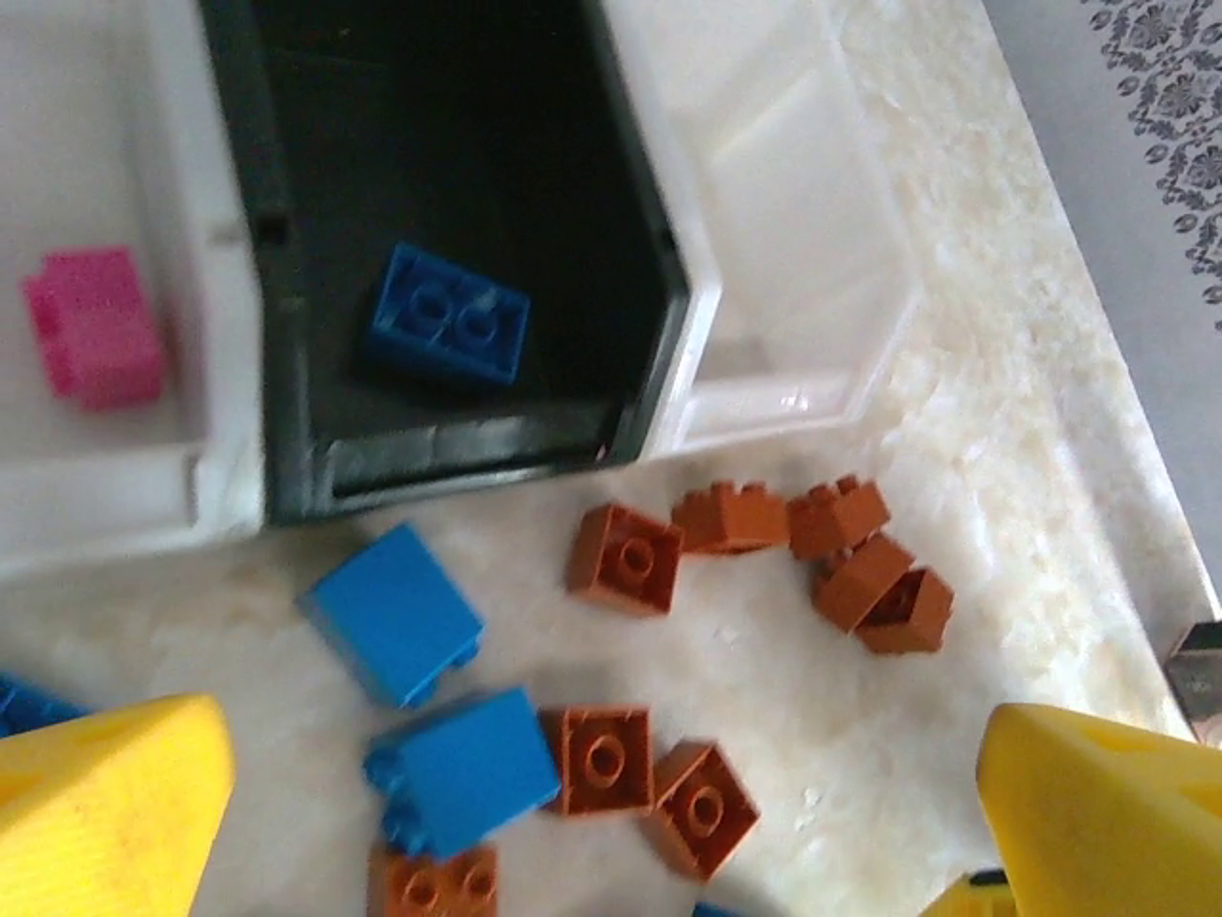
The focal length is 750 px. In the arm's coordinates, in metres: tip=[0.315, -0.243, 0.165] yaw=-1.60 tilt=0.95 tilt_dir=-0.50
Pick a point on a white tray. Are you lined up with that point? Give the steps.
White tray: pixel (163, 117)
Where the gripper would land if it went straight down: (319, 740)
Error right in the image ≈ -0.069 m
Error up in the image ≈ 0.129 m
Image right, in the arm's axes = (cos(yaw), sin(yaw)) = (cos(-1.60), sin(-1.60)) = (-0.029, -1.000)
Image up, in the arm's axes = (-sin(yaw), cos(yaw)) = (1.000, -0.029)
Move = error right × image right + error up × image up = -0.069 × (-0.029, -1.000) + 0.129 × (1.000, -0.029) = (0.131, 0.065) m
Target = tip + move = (0.315, -0.243) + (0.131, 0.065) = (0.446, -0.178) m
Distance to move = √(0.131² + 0.065²) = 0.146 m
Lined up (within 0.02 m)? 0.146 ≥ 0.02, so no
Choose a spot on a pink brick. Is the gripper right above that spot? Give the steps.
Pink brick: pixel (92, 325)
Where the gripper would land if it went straight down: (319, 740)
Error right in the image ≈ -0.075 m
Error up in the image ≈ 0.093 m
Image right, in the arm's axes = (cos(yaw), sin(yaw)) = (cos(-1.60), sin(-1.60)) = (-0.029, -1.000)
Image up, in the arm's axes = (-sin(yaw), cos(yaw)) = (1.000, -0.029)
Move = error right × image right + error up × image up = -0.075 × (-0.029, -1.000) + 0.093 × (1.000, -0.029) = (0.095, 0.072) m
Target = tip + move = (0.315, -0.243) + (0.095, 0.072) = (0.410, -0.171) m
Distance to move = √(0.095² + 0.072²) = 0.119 m
Lined up (within 0.02 m)? 0.119 ≥ 0.02, so no
